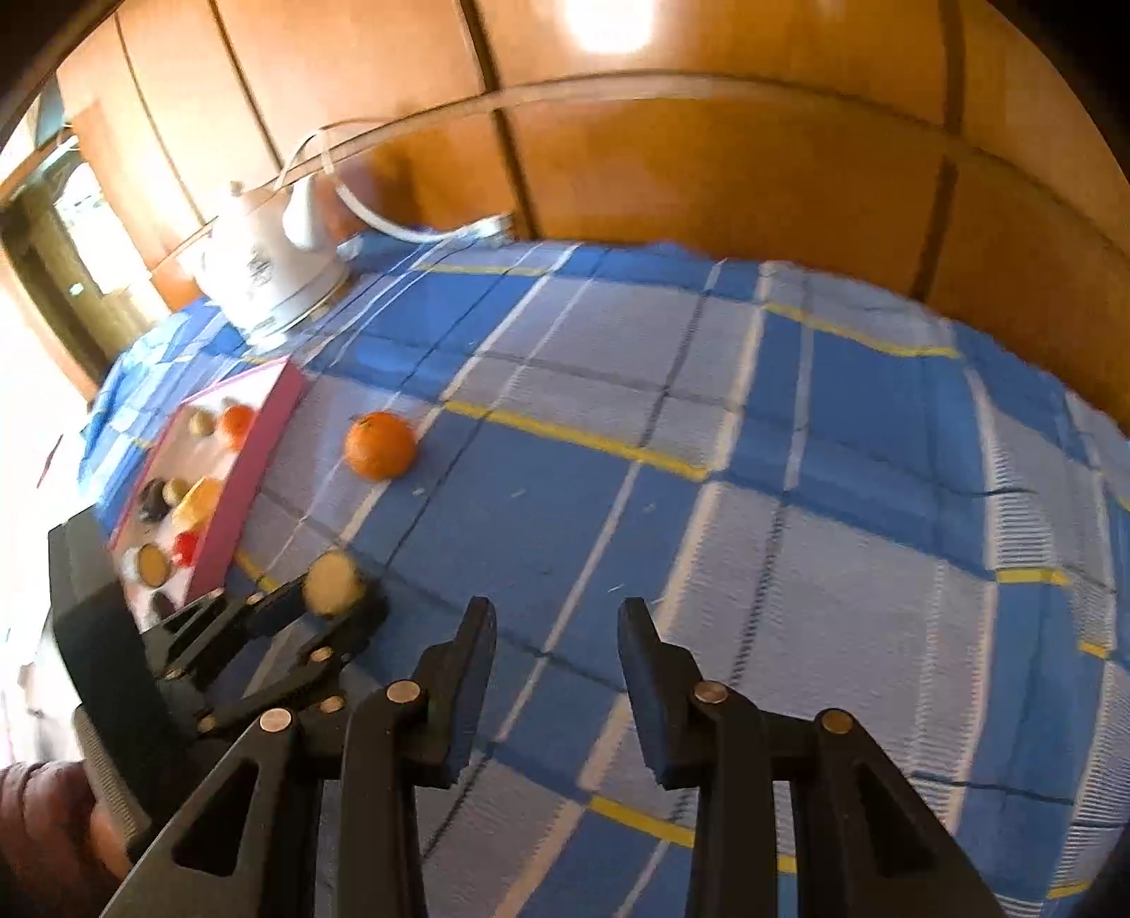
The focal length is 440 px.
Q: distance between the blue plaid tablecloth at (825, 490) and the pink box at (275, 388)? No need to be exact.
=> 373 mm.
